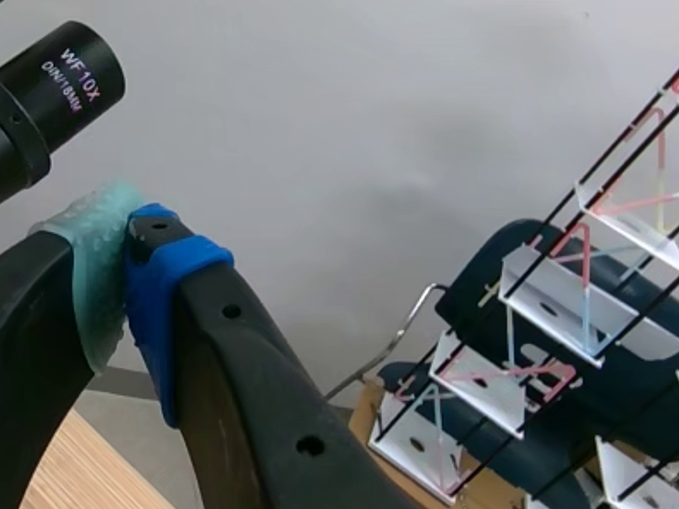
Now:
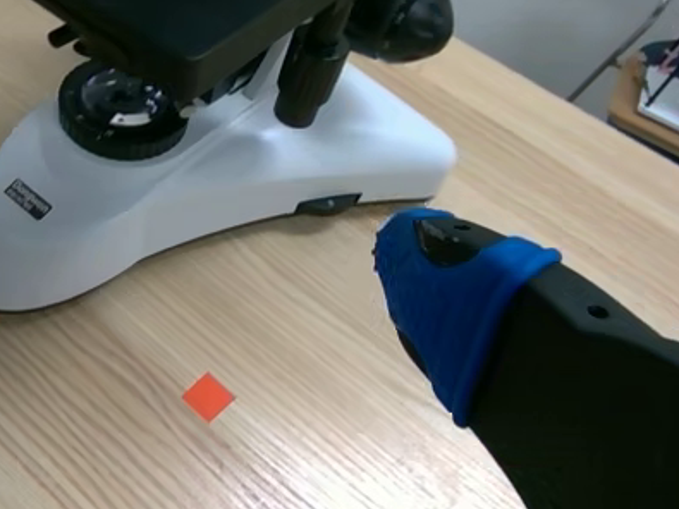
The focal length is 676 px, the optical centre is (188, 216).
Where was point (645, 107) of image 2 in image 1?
[375, 442]
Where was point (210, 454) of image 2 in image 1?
out of view
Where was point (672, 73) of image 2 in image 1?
[408, 402]
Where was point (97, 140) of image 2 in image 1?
out of view
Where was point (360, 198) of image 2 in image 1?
out of view
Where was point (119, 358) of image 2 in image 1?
out of view
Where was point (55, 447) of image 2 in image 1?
out of view
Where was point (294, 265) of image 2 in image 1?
out of view
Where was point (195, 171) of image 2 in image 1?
out of view
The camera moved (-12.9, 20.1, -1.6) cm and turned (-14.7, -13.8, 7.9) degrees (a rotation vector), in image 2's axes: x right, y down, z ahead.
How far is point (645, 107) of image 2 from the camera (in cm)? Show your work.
Match in image 1: (375, 442)
Lens distortion: too large to triangulate
Depth by eye ≈ 104.2 cm
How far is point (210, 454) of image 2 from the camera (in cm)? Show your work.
Match in image 1: out of view, so can't triangulate
Depth by eye ≈ 31.4 cm
